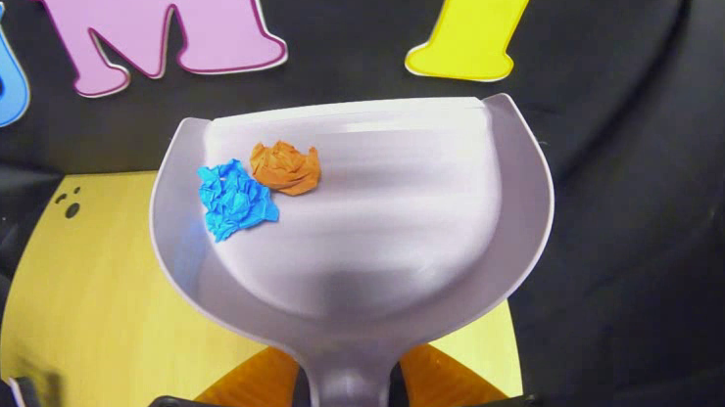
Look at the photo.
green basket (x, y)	Not in the image.
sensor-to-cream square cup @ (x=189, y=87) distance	Not in view.
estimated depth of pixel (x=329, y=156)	17.4 cm.
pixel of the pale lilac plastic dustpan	(x=365, y=228)
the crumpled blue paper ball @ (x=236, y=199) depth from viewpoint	16.7 cm.
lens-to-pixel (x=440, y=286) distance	14.4 cm.
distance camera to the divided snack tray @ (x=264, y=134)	Not in the image.
